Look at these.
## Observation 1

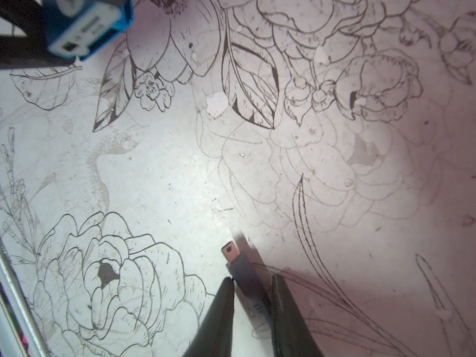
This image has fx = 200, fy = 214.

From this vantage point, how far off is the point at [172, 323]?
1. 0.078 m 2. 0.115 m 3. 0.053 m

2

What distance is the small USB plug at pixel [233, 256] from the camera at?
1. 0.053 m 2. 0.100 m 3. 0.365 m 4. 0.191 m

2

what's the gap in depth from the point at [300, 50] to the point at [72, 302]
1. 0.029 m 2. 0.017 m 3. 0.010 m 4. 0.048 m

4

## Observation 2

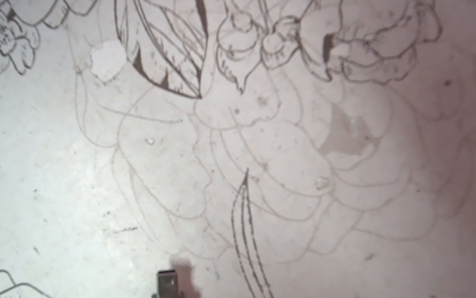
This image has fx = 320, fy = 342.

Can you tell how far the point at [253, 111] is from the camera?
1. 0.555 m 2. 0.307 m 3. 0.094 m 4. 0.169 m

3

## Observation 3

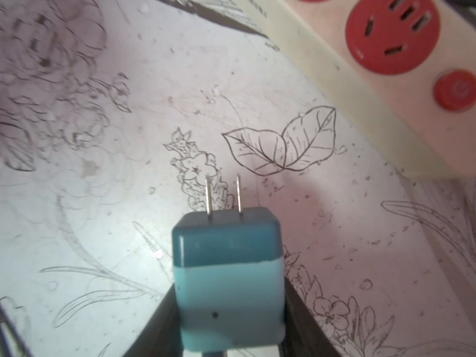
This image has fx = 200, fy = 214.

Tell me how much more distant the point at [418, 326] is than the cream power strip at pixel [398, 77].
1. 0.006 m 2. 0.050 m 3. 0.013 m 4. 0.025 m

4

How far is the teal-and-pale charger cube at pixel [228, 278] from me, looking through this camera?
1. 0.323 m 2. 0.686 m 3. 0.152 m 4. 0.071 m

4

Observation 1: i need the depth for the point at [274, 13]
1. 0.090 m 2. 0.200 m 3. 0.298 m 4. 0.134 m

1

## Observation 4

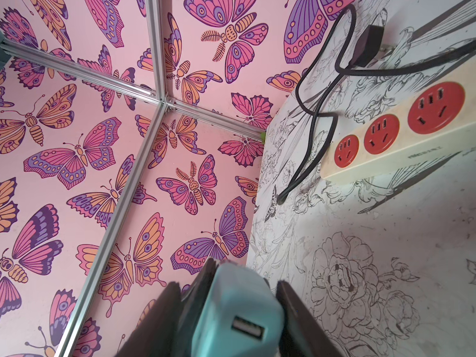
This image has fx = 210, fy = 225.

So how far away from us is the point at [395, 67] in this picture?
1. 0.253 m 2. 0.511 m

1

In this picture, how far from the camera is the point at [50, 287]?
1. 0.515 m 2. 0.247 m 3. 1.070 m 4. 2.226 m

1

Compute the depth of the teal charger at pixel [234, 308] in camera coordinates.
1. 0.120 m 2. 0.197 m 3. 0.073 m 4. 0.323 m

3

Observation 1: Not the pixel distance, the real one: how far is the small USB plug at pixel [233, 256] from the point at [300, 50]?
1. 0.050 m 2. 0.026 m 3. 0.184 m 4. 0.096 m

4

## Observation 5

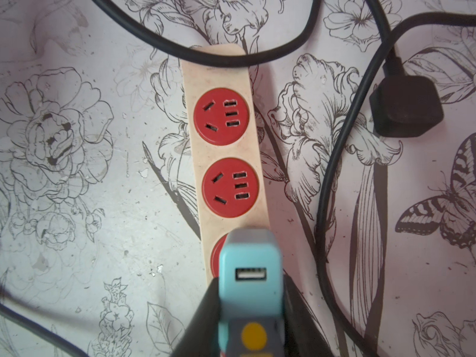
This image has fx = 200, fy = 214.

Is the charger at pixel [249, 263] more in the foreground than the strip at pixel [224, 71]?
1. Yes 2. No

1

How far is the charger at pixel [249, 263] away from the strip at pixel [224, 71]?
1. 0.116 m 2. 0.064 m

1

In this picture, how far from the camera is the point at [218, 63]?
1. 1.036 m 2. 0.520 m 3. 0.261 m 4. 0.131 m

4

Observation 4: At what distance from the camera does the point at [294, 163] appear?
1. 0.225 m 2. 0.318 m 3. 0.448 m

3

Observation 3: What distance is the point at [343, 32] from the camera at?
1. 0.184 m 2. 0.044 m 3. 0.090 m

3

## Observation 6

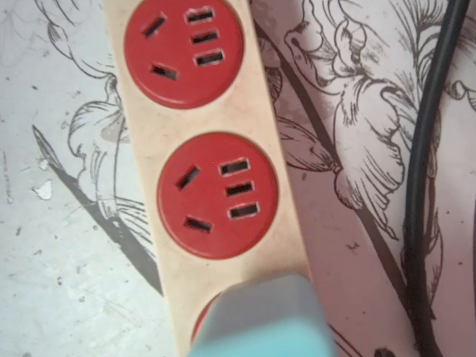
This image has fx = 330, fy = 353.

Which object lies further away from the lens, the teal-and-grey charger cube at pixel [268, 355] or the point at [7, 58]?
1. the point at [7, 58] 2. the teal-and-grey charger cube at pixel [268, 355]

1

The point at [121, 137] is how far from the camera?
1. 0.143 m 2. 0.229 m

1

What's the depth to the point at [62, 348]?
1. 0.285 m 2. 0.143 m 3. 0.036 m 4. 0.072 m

2

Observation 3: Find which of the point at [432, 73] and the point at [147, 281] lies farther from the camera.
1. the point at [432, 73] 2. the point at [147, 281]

2

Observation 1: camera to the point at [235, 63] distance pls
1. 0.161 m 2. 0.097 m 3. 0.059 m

2

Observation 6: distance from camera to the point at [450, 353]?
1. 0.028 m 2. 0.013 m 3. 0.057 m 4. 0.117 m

4

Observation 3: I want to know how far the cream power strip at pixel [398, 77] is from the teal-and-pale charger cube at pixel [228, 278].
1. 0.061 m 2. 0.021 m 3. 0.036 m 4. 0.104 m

4

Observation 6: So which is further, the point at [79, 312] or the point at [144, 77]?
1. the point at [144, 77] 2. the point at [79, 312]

2

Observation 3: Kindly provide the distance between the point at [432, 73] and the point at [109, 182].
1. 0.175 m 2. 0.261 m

1

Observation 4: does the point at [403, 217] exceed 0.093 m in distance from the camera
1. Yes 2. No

1

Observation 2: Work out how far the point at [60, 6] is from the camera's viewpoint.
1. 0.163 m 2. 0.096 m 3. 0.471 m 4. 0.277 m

2

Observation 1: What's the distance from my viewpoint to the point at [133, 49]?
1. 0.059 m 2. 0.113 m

2

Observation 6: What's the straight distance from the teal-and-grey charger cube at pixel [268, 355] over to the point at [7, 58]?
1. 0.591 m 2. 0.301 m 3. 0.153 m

3

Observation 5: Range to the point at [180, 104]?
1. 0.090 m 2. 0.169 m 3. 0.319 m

2

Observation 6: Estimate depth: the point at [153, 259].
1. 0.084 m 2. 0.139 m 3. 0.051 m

2

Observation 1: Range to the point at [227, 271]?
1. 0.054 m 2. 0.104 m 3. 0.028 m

2

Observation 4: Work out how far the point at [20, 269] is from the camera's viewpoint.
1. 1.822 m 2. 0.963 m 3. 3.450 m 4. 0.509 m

4

